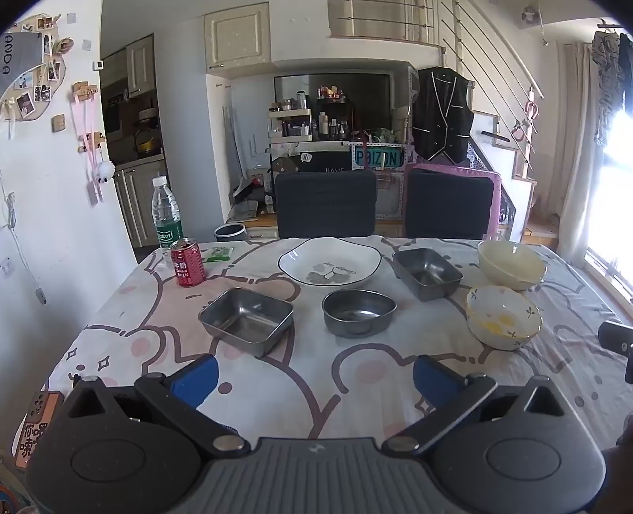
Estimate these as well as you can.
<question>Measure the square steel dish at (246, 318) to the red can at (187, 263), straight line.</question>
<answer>19.4 centimeters</answer>
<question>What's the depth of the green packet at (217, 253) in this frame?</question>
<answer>72.9 centimeters</answer>
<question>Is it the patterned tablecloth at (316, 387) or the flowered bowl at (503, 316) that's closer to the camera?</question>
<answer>The patterned tablecloth</answer>
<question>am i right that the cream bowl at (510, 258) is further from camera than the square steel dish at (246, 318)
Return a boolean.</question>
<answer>True</answer>
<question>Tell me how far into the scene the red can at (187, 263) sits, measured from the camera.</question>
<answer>57.7 centimeters</answer>
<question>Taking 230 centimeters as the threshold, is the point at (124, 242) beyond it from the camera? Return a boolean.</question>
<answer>False</answer>
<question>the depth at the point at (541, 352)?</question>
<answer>39.0 centimeters</answer>
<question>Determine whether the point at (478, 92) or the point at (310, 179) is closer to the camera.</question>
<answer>The point at (310, 179)</answer>
